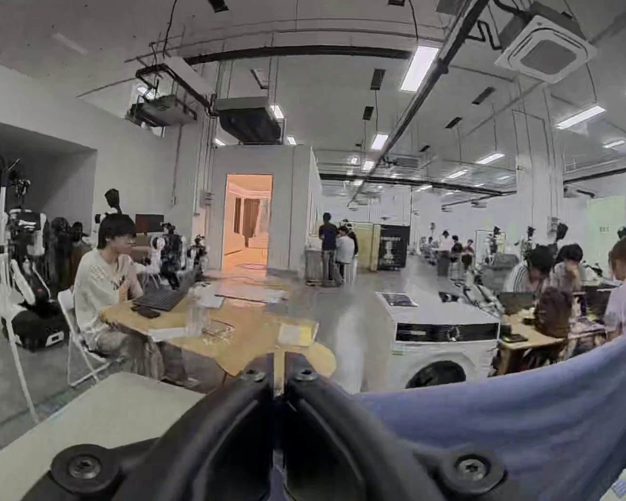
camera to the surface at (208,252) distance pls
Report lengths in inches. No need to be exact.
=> Somewhere near 235 in.
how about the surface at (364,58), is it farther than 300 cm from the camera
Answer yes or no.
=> Yes.
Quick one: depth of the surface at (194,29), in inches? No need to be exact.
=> It's roughly 158 in from the lens.
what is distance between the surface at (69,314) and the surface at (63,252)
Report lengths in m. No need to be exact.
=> approx 2.80 m
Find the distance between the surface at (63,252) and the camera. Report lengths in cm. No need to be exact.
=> Estimated at 289 cm.
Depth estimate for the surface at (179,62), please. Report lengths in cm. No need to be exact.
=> Close to 278 cm.
